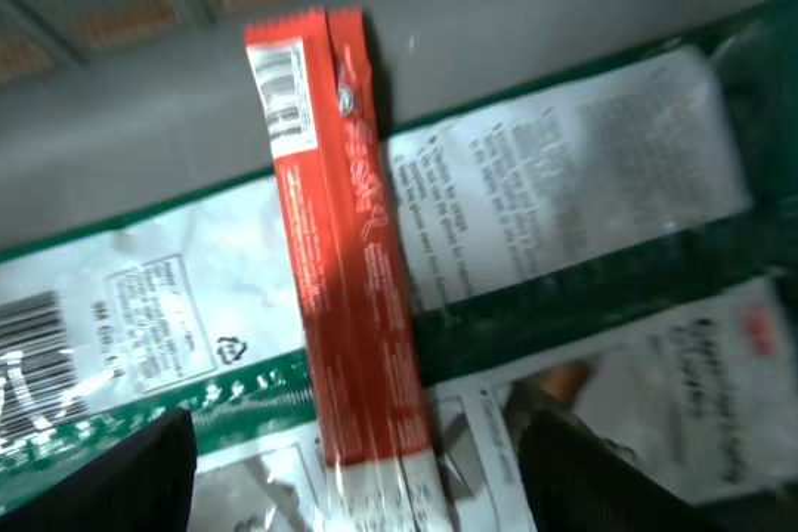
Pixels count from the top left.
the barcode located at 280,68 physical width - 1.2cm
